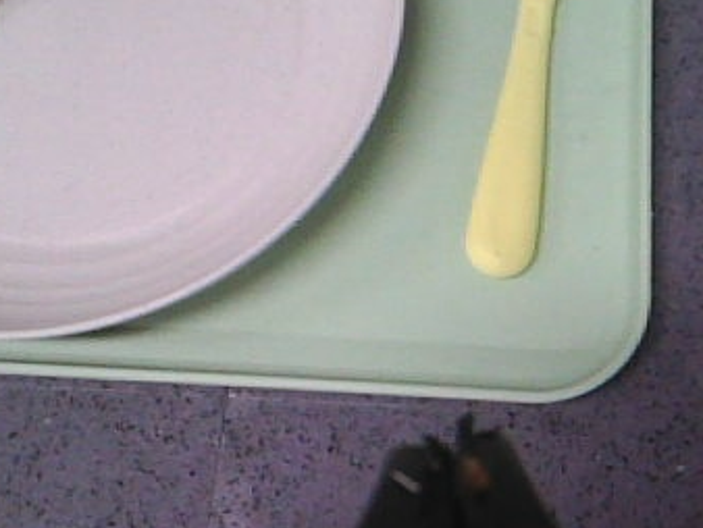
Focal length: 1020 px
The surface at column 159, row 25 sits 36.2 cm from the camera.
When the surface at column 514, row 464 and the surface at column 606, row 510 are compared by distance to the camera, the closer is the surface at column 514, row 464.
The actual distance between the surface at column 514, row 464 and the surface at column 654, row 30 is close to 27.7 cm.
